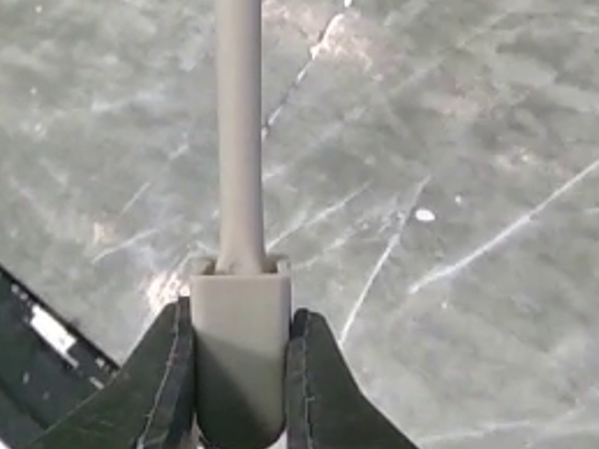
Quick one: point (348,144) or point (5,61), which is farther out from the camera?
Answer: Point (5,61).
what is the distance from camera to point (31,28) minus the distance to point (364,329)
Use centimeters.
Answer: 8.6 centimeters.
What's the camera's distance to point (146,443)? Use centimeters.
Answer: 8.8 centimeters.
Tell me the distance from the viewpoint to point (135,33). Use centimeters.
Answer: 44.8 centimeters.
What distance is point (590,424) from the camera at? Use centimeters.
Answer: 34.9 centimeters.
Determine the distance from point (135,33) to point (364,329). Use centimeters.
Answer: 18.7 centimeters.
